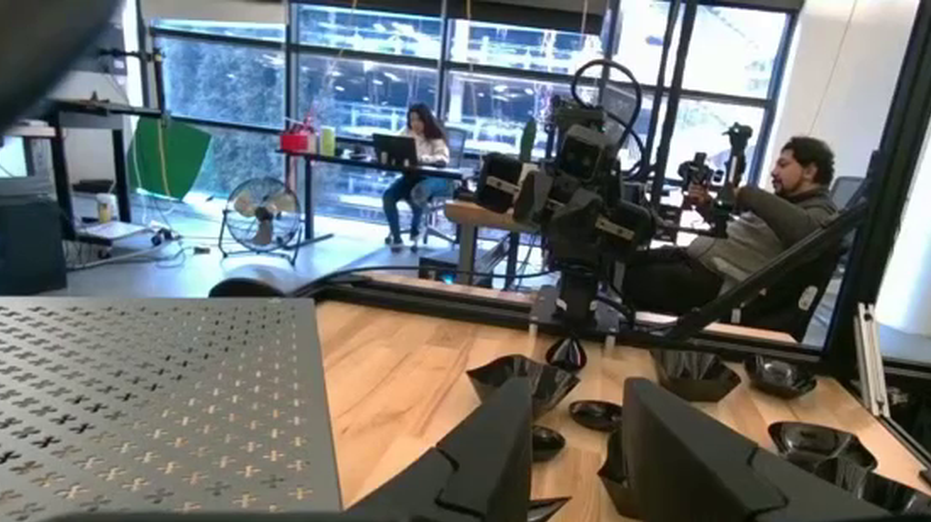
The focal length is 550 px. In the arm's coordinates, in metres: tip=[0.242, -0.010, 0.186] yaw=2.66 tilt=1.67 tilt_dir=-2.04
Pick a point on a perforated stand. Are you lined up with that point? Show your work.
Perforated stand: pixel (156, 399)
Going straight down, the gripper lands: below the image
Gap right in the image: about -0.159 m
Gap up in the image: about 0.103 m
Image right, in the arm's axes = (cos(yaw), sin(yaw)) = (cos(2.66), sin(2.66)) = (-0.886, 0.463)
Image up, in the arm's axes = (-sin(yaw), cos(yaw)) = (-0.463, -0.886)
Move = gap right * image right + gap up * image up = -0.159 * (-0.886, 0.463) + 0.103 * (-0.463, -0.886) = (0.093, -0.165) m
Target = tip + move = (0.242, -0.010) + (0.093, -0.165) = (0.335, -0.175) m
Distance to move = sqrt(0.093^2 + (-0.165)^2) = 0.189 m
Lined up (within 0.02 m)? 0.189 >= 0.02, so no
